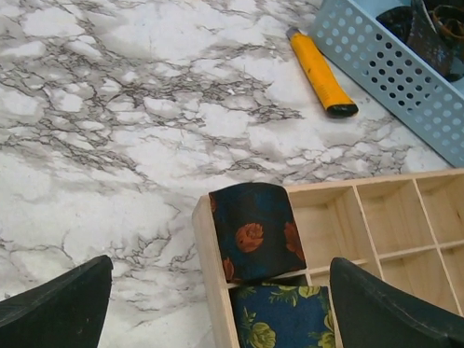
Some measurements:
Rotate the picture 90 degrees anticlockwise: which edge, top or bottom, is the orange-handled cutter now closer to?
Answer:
Top.
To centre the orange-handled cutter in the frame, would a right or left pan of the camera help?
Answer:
Right.
